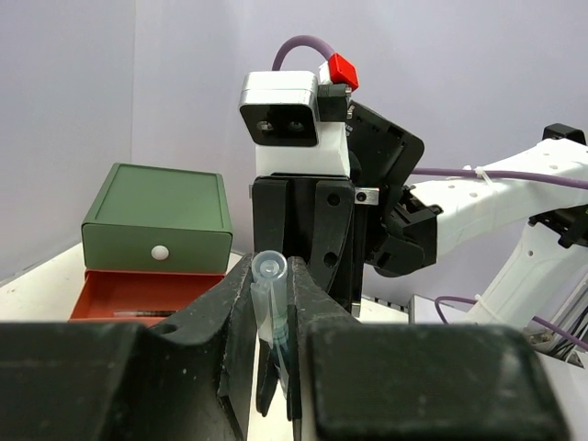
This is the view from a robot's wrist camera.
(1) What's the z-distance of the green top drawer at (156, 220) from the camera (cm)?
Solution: around 46.7 cm
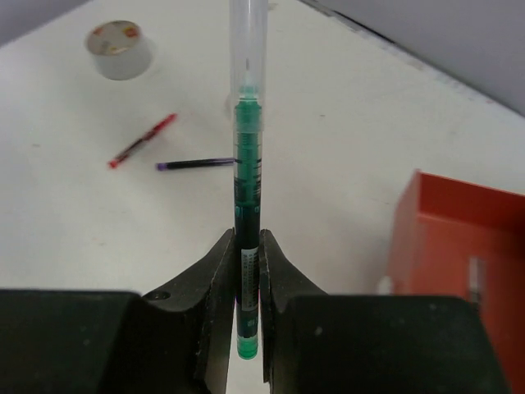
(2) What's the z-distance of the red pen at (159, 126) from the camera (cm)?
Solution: around 45.2 cm
